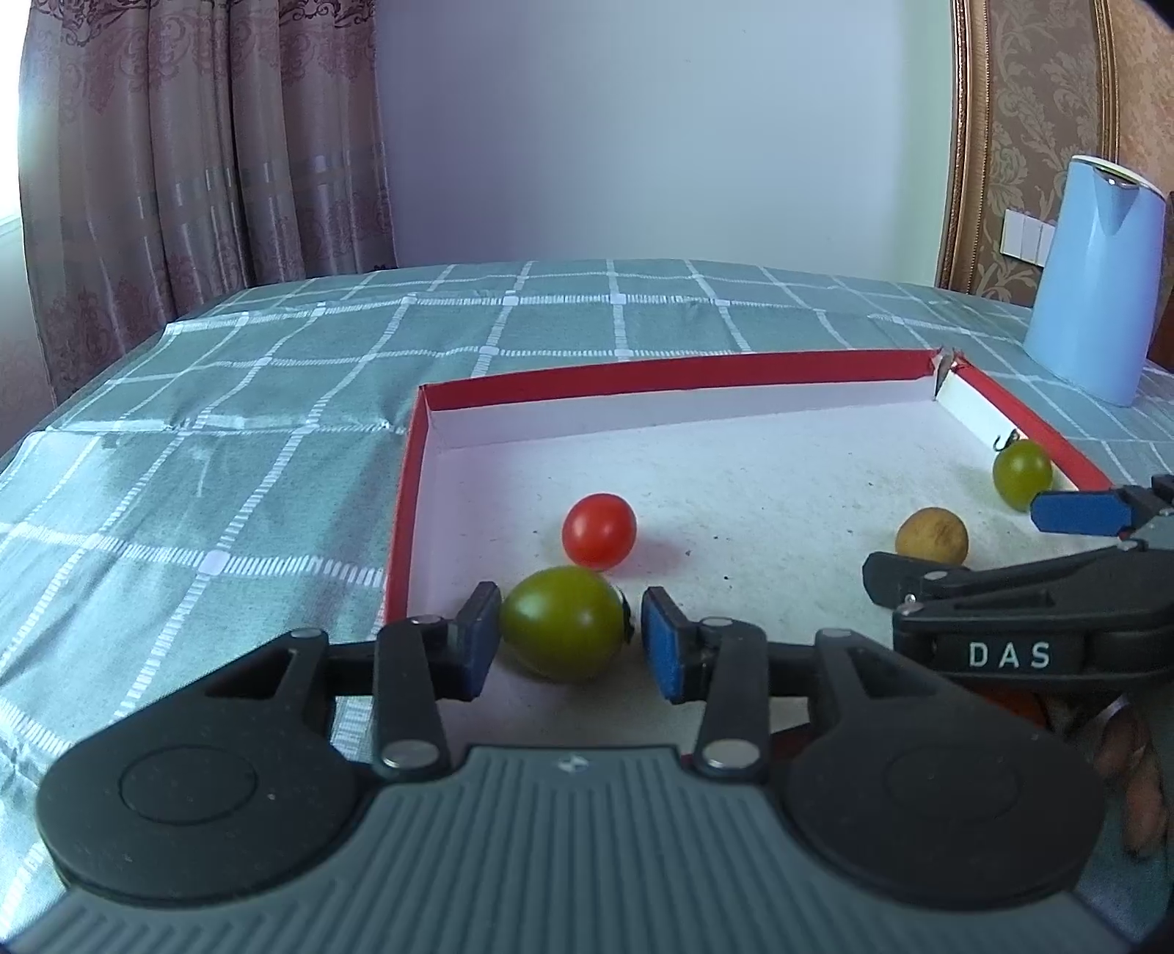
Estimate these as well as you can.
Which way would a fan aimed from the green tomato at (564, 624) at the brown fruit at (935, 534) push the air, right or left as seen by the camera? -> right
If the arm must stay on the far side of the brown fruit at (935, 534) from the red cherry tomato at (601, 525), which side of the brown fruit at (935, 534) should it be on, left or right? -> right
